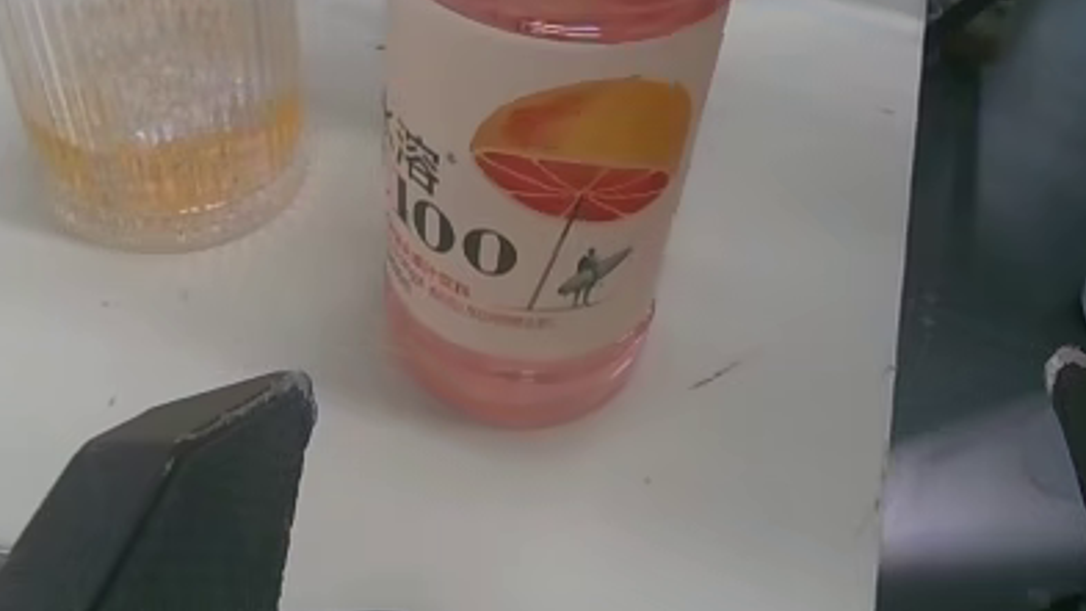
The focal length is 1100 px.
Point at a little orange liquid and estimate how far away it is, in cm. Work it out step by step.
Position in the image: (158, 150)
Edge pixels: (50, 179), (292, 158)
Size in pixels = √((292 − 50)² + (179 − 158)²) = 243 px
Actual size ≈ 5.5 cm
Distance = focal length × actual size / size in pixels = 1100 × 5.5 / 243 = 24.9 cm
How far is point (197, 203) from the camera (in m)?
0.26
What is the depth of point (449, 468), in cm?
23.6
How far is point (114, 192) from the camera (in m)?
0.25
